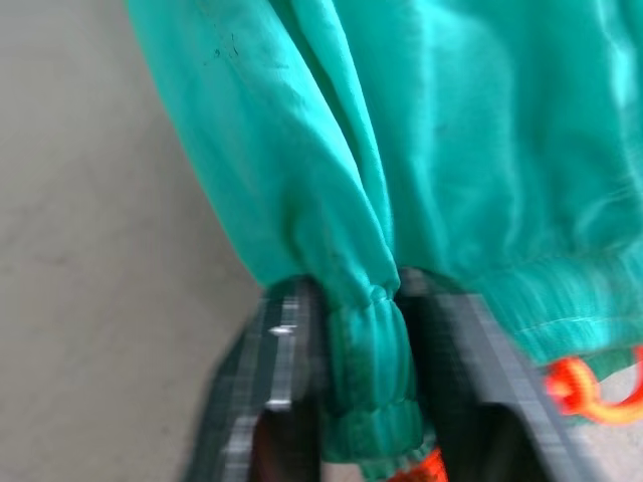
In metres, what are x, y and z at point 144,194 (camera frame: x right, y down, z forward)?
(-0.051, -0.013, 0.113)

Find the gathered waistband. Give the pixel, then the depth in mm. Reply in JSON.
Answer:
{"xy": [368, 331], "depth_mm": 74}

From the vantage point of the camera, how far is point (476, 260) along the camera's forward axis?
10.0 cm

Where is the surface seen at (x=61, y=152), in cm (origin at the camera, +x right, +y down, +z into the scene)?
(-7.6, -2.6, 11.2)

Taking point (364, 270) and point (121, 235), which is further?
point (121, 235)

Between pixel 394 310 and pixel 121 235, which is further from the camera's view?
pixel 121 235

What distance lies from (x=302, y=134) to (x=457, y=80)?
5.1 centimetres

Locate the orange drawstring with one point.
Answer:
(573, 386)

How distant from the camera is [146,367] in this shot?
0.106 metres

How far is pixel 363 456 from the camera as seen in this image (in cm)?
7.1

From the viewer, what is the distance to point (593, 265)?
103mm

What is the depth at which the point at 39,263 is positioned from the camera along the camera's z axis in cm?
10.7

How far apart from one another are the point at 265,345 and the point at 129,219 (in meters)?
0.069

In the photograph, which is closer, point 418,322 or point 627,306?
point 418,322

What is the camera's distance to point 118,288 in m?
0.109

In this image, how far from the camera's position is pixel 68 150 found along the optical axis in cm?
11.2

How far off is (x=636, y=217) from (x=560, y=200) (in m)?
0.020

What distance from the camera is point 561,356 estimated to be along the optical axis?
0.308 feet
